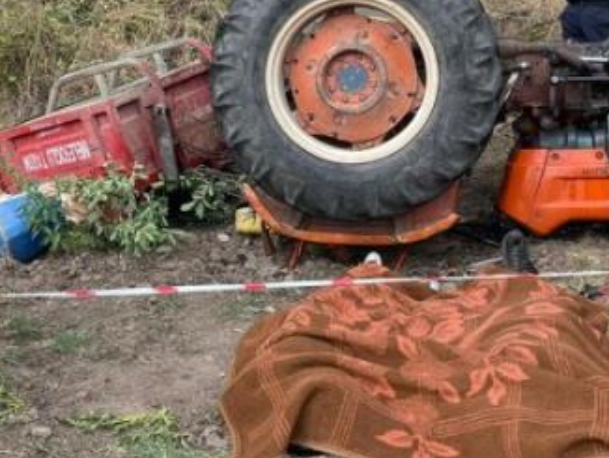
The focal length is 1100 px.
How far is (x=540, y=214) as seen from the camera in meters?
5.27

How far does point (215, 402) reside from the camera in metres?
3.80

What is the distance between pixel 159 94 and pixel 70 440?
2.23 metres

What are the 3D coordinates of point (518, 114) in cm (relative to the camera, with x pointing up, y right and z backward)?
(56, 104, -542)

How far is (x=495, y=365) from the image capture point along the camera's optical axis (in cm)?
358

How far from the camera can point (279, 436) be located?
337cm

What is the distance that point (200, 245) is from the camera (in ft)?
17.9

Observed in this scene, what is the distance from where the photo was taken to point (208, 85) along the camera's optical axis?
540 cm

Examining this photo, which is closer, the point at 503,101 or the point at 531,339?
the point at 531,339

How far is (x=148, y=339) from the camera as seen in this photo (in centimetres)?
444

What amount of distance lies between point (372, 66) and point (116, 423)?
2022 mm

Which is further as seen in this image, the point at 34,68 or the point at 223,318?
the point at 34,68

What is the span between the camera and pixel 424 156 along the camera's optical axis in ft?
15.6

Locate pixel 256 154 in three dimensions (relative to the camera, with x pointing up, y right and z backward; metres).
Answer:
(0.33, -0.21, -4.81)

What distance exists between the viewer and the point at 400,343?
383cm

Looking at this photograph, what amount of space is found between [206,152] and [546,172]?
1.66 meters

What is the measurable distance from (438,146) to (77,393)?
1.85 metres

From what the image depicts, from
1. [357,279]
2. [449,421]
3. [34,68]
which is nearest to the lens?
[449,421]

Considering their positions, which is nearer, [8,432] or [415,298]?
[8,432]

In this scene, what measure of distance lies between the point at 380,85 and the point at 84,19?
172 inches

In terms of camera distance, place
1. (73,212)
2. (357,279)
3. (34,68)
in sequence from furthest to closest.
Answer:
(34,68) > (73,212) > (357,279)

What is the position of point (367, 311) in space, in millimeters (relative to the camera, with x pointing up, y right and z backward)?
(-300, 228, -4131)

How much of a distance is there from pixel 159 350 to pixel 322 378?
1001mm
